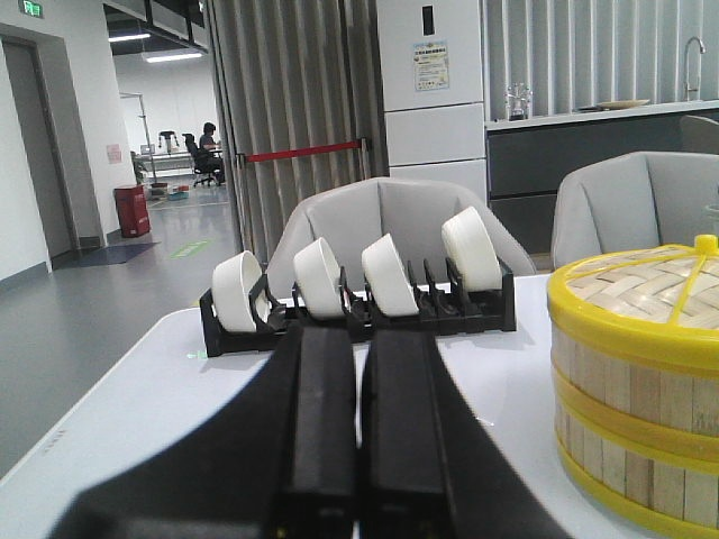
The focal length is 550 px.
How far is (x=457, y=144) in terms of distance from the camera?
342.8cm

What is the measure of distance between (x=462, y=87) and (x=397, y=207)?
2.464 m

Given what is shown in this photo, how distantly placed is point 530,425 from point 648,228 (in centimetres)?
74.5

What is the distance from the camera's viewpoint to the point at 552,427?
19.39 inches

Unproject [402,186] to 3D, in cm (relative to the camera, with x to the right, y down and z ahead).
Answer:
(8.5, -11.5, 110.2)

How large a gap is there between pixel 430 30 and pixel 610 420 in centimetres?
322.4

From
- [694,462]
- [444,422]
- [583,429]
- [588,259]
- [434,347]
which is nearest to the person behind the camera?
[444,422]

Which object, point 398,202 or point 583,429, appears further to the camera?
point 398,202

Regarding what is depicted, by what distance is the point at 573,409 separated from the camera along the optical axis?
0.404 m

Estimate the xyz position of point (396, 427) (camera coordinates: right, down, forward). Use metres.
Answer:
(0.005, 0.027, 0.082)

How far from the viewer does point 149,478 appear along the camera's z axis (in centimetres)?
6.5

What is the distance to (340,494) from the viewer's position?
0.071m

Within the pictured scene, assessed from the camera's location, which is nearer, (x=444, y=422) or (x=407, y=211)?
(x=444, y=422)

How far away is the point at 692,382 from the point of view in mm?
325

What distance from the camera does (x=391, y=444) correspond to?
0.258 ft

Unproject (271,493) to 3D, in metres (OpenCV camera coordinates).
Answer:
(-0.010, 0.029, 0.065)

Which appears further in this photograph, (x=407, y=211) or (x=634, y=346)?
(x=407, y=211)

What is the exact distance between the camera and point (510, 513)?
0.218 ft

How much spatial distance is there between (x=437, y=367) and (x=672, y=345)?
28.4 cm

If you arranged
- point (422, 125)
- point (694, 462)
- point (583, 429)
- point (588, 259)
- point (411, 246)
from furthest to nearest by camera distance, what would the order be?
point (422, 125), point (411, 246), point (588, 259), point (583, 429), point (694, 462)

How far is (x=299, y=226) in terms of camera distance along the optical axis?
104.6cm

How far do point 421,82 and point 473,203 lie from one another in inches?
97.59

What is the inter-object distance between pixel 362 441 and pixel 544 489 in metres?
0.392
